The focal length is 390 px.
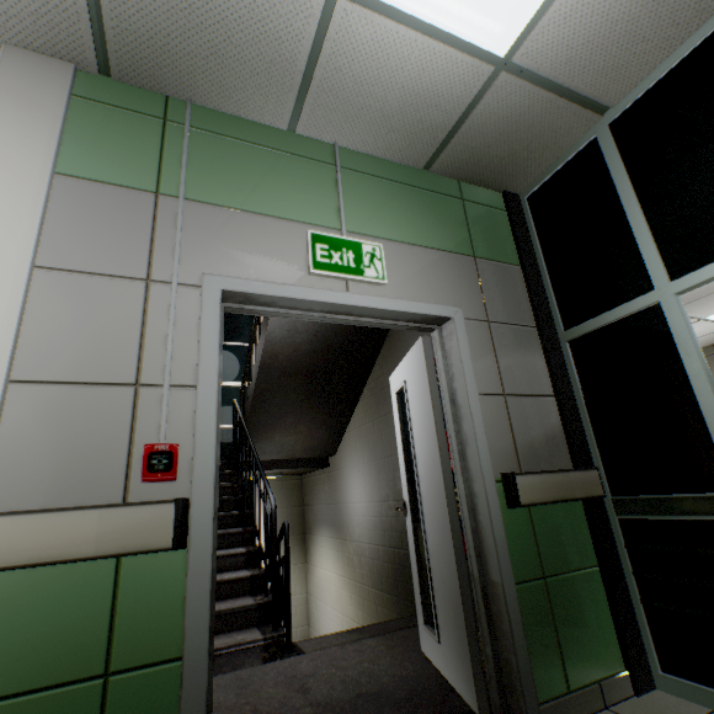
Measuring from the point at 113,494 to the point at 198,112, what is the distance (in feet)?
6.77

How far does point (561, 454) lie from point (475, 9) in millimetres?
2479

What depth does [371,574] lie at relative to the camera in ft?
16.4

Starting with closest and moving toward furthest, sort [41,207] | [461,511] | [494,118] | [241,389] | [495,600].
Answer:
[41,207], [495,600], [461,511], [494,118], [241,389]

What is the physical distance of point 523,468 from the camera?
2.31m

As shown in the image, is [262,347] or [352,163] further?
[262,347]

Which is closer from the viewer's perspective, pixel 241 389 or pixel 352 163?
pixel 352 163

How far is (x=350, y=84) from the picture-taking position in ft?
7.30

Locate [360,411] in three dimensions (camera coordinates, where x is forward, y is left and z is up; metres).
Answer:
(5.58, -0.04, -0.78)

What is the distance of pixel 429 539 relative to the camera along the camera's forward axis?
2638mm

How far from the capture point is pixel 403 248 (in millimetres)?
2529

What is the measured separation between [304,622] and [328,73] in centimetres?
803

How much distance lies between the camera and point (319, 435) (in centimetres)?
591

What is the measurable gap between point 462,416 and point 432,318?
62cm

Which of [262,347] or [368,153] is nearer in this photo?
[368,153]

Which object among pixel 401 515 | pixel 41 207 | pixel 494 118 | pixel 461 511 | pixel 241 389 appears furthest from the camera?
pixel 241 389

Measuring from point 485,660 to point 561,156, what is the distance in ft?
10.6

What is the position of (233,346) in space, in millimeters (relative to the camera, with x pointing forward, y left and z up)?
(8450, 2664, 223)

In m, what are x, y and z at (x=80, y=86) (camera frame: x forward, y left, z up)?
(2.00, 1.42, 1.38)

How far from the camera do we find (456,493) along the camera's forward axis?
2.33 m

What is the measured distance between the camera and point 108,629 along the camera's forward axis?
4.43ft

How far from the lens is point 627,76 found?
233 centimetres

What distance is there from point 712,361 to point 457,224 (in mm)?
7870
